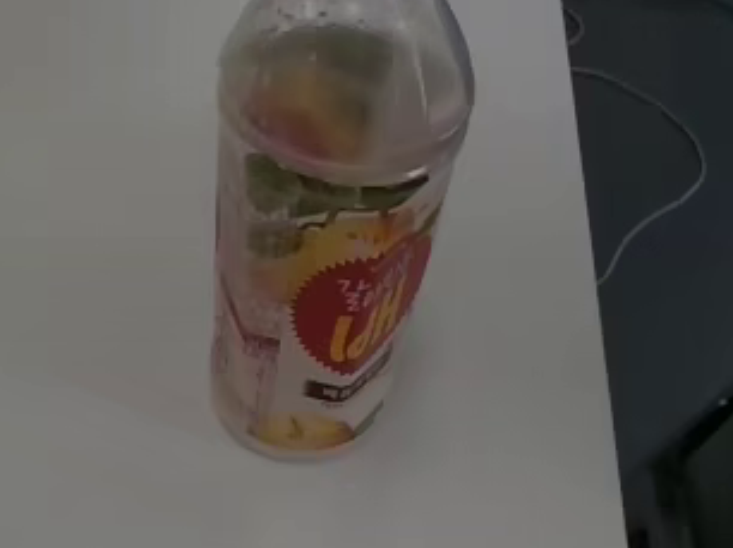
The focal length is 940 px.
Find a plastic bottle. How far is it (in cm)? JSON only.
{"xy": [346, 111], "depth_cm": 22.7}
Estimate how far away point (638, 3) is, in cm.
190.3
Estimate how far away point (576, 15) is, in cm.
185.7
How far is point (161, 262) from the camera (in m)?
0.395
